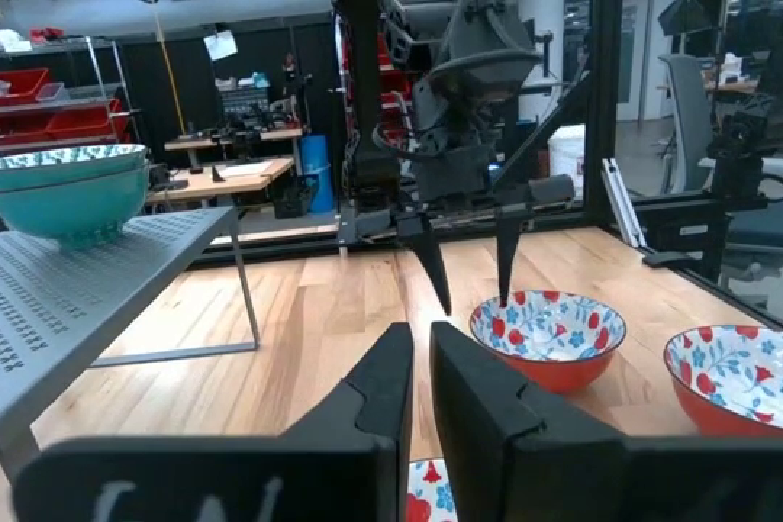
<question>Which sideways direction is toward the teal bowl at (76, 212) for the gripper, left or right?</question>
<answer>left</answer>
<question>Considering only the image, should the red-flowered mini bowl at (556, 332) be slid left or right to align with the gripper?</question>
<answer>left</answer>
